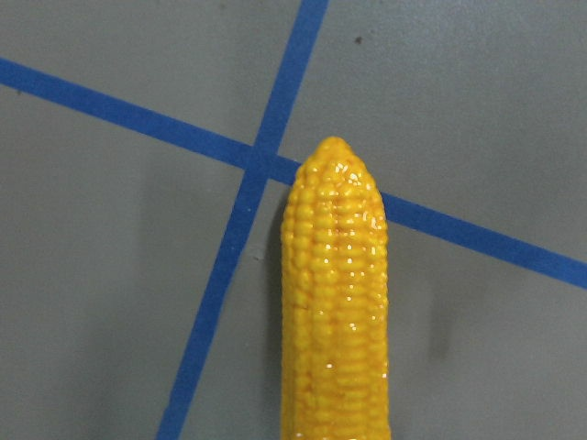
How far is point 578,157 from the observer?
0.17 m

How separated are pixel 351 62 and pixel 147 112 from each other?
0.272 feet

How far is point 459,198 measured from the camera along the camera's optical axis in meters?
0.17

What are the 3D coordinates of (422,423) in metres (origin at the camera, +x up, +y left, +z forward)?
(-0.088, -0.055, 0.182)

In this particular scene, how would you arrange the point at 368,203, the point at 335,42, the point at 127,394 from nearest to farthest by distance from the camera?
the point at 368,203
the point at 335,42
the point at 127,394

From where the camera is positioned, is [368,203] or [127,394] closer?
[368,203]

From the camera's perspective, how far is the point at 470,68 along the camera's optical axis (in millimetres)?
162

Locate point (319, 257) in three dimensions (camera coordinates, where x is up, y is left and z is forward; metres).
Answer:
(-0.013, -0.008, 0.137)

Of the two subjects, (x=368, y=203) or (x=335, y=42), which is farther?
(x=335, y=42)

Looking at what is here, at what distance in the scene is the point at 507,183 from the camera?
6.60 inches

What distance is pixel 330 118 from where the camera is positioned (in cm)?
16.7

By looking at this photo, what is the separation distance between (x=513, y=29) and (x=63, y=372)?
0.23 metres

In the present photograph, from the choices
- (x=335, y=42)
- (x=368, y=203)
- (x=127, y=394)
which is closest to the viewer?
(x=368, y=203)

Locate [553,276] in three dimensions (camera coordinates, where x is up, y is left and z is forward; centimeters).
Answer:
(-2.4, -10.6, 17.2)

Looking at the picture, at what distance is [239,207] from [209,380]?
7.7 centimetres

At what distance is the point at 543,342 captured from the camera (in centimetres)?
17.6

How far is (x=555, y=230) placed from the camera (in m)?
0.17

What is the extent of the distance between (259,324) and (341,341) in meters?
0.05

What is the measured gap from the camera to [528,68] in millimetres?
161

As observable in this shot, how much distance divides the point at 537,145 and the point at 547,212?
2.7 cm

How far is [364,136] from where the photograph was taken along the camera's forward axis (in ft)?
0.55

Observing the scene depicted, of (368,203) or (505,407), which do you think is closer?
(368,203)
